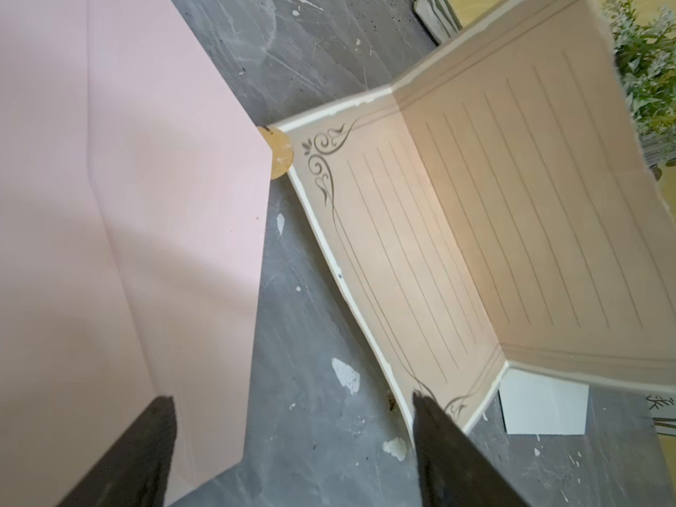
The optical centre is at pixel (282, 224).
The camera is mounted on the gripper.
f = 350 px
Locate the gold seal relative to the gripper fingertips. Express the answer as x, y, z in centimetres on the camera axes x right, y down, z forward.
-0.4, -7.8, 6.3
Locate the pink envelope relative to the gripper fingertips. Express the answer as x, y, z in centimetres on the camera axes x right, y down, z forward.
-9.5, -6.9, 2.0
